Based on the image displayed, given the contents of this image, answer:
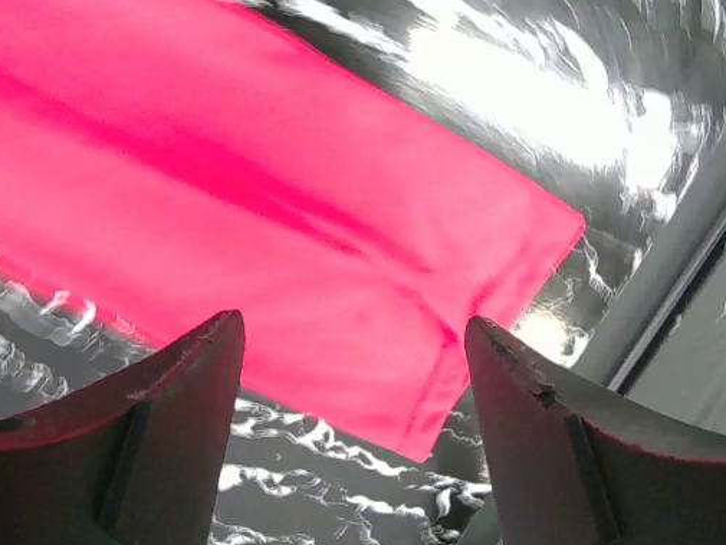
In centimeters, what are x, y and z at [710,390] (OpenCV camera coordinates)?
(22.5, 7.6, 36.2)

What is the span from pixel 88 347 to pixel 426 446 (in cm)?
23.6

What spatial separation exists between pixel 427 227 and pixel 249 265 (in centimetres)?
11.1

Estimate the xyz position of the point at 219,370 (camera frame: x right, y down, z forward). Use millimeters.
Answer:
(-32, 22, 126)

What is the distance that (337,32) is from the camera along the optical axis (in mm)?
297

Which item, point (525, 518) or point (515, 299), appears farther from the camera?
point (515, 299)

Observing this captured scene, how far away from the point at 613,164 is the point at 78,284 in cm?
33.3

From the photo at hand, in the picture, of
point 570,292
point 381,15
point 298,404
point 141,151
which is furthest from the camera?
point 298,404

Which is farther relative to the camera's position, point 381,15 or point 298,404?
point 298,404

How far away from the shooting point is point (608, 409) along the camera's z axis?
0.284ft

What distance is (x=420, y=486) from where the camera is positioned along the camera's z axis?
401mm

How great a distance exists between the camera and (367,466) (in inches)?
15.59

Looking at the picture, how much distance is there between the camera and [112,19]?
0.30 metres

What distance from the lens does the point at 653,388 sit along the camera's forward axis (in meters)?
0.36

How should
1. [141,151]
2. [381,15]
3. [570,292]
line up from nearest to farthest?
1. [381,15]
2. [141,151]
3. [570,292]

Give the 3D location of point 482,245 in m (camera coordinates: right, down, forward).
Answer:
(0.072, -0.017, 0.336)

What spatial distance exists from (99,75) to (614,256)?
31.6 centimetres

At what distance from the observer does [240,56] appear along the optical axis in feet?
0.99

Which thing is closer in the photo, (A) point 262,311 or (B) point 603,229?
(B) point 603,229

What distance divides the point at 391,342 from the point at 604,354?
5.38 inches

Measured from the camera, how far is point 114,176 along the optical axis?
1.073 feet

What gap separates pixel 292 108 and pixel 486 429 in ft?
0.76

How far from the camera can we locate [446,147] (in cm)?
31.7
